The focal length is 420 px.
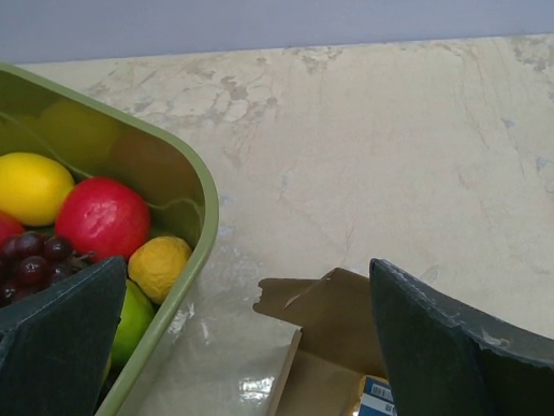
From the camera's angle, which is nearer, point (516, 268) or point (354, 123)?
point (516, 268)

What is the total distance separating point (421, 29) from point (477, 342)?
2.165 ft

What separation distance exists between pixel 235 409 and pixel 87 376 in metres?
0.280

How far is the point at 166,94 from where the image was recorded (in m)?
0.541

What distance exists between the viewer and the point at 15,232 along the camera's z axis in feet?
1.147

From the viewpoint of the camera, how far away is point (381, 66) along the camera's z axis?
0.612 meters

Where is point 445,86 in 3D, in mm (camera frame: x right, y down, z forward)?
(243, -176, 603)

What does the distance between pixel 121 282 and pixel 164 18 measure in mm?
482

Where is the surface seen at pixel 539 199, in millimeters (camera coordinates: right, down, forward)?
(323, -11, 516)

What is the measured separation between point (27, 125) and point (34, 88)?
5.5 centimetres

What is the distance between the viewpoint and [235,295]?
0.416 meters

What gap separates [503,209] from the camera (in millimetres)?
504

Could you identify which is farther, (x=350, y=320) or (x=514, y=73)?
(x=514, y=73)

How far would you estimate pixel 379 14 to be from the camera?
0.597 metres

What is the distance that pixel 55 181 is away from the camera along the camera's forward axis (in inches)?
14.79

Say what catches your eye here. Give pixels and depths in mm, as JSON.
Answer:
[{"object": "green fruit basket", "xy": [192, 185], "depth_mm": 301}]

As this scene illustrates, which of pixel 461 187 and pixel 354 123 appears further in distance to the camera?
pixel 354 123

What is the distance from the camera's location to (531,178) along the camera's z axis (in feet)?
1.743
